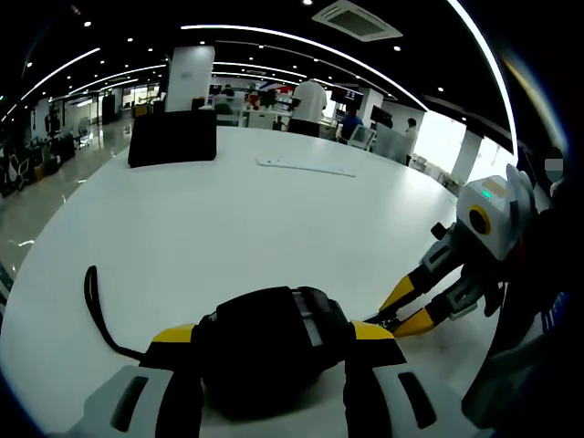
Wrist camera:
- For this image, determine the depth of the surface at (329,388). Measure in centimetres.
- That's 11.2 centimetres.
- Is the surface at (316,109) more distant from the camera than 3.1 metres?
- no
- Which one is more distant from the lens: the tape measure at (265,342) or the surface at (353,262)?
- That would be the surface at (353,262).
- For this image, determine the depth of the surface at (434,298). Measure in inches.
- Roughly 5.4 inches.
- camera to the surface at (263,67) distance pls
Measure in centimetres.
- Roughly 468.3 centimetres.
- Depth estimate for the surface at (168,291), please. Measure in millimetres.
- That's 154 millimetres.
